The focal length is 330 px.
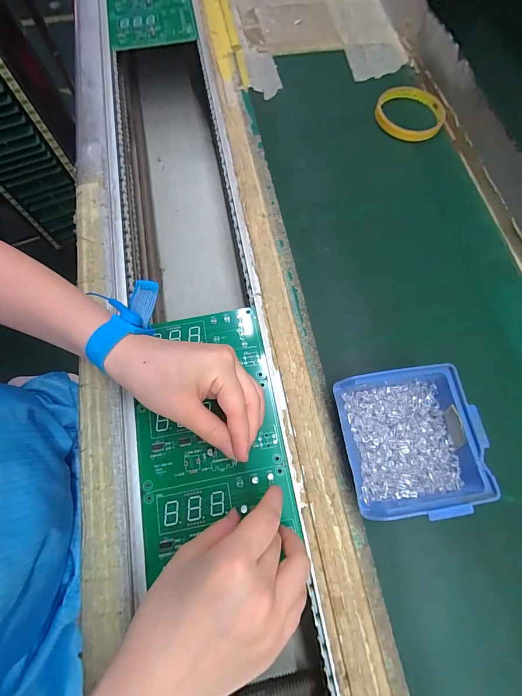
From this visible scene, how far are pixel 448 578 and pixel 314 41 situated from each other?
0.659 meters

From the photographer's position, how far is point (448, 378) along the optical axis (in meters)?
0.259

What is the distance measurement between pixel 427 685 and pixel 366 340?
10.26 inches

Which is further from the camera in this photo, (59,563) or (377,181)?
(377,181)

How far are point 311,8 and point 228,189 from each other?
14.52 inches

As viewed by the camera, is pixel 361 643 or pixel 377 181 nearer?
pixel 361 643

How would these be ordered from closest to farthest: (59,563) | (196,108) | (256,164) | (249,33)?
(59,563)
(256,164)
(249,33)
(196,108)

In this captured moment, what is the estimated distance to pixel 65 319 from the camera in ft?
0.826

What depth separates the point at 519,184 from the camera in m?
0.331

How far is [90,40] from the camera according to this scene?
498mm

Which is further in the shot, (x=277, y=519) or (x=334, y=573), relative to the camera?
(x=334, y=573)

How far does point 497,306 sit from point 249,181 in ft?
0.967

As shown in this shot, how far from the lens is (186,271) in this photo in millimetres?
480

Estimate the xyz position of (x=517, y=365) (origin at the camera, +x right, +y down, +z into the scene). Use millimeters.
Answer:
(237, 16, 307)

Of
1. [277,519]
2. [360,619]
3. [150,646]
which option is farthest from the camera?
[360,619]

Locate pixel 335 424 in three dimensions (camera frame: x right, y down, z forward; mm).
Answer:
(65, 67, 288)

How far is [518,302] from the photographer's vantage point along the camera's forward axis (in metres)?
0.325

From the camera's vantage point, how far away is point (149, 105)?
61.1cm

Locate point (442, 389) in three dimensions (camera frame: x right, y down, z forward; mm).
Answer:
(151, 34, 276)

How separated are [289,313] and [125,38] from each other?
53.3cm

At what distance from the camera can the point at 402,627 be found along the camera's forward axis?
24.0 cm

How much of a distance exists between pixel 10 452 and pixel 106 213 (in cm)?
25.8

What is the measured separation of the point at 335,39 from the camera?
1.538ft
